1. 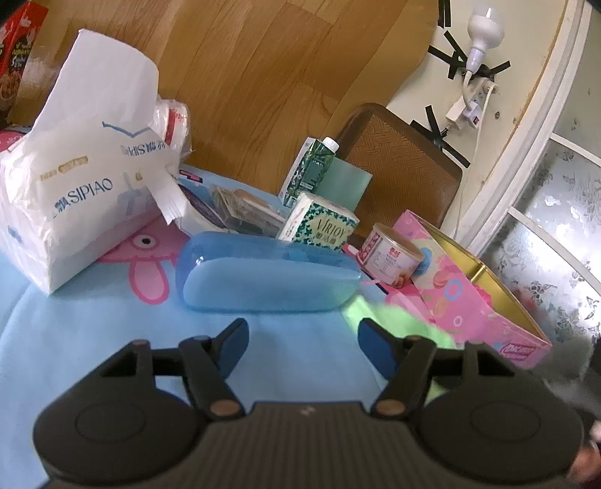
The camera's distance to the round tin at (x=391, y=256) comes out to 35.0 centimeters.
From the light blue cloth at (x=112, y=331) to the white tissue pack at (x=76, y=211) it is 6.8 centimeters.
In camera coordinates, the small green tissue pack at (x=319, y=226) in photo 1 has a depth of 22.2 centimeters.
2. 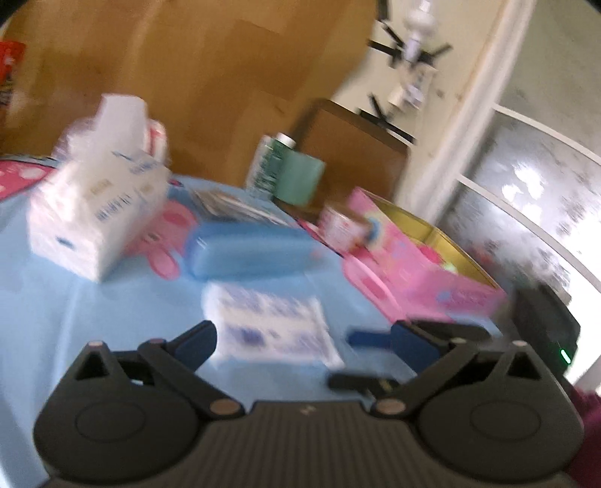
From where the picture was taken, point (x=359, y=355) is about 25.1 centimeters away.
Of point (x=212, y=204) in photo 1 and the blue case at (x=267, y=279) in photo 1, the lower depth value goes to the blue case at (x=267, y=279) in photo 1.
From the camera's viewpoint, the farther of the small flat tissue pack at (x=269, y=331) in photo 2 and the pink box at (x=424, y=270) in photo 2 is the pink box.
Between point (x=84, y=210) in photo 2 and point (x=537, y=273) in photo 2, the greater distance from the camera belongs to point (x=537, y=273) in photo 2.
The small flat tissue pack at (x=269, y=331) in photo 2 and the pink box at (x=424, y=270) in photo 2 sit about 25.5 centimeters from each other.
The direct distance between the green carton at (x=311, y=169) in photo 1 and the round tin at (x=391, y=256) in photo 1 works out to 19.1 centimeters.
